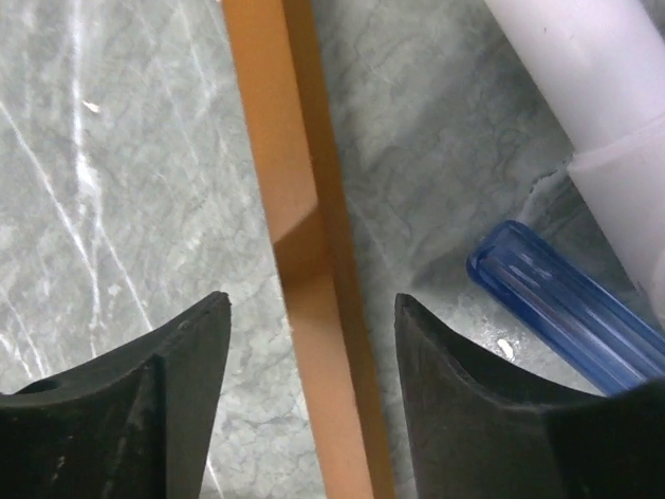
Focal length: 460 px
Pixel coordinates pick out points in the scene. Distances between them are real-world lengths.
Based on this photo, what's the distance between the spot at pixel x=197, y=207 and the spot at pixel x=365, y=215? approx 2.8 in
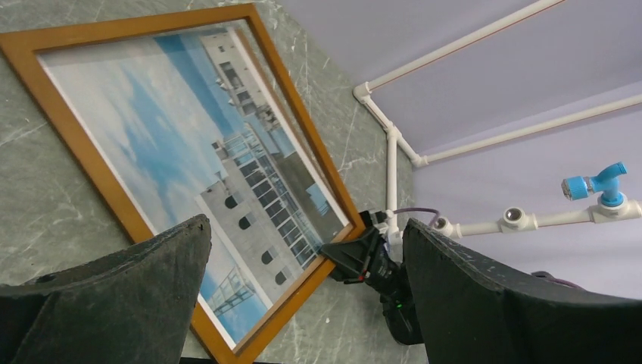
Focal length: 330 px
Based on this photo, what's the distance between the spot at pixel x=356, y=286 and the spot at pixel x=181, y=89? approx 19.4 in
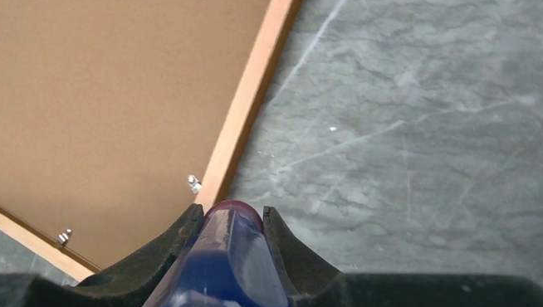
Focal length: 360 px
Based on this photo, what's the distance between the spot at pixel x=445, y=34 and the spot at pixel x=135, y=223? approx 10.5 in
